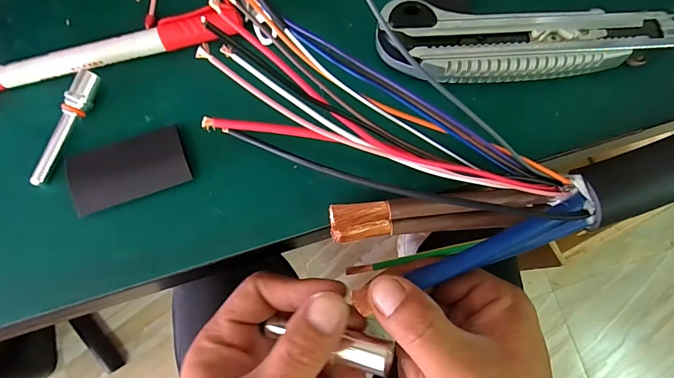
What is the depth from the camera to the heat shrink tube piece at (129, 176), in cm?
17.9
